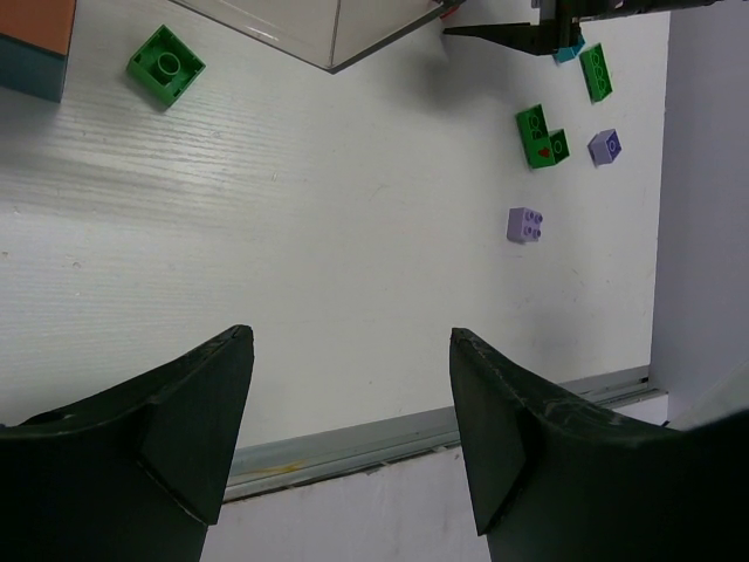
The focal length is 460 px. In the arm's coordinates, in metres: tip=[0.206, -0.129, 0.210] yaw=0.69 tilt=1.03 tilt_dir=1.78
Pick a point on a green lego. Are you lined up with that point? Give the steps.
Green lego: pixel (162, 64)
Where the gripper would land if it went straight down: (177, 305)
Gap right in the image ≈ -0.013 m
Gap up in the image ≈ 0.151 m
Image right, in the arm's axes = (cos(yaw), sin(yaw)) = (cos(0.69), sin(0.69)) = (0.771, 0.637)
Image up, in the arm's axes = (-sin(yaw), cos(yaw)) = (-0.637, 0.771)
Move = gap right * image right + gap up * image up = -0.013 * (0.771, 0.637) + 0.151 * (-0.637, 0.771) = (-0.106, 0.108) m
New position = tip + move = (0.206, -0.129) + (-0.106, 0.108) = (0.100, -0.021) m
Distance to move = sqrt((-0.106)^2 + 0.108^2) = 0.151 m
Lined up (within 0.02 m)? 0.151 >= 0.02, so no
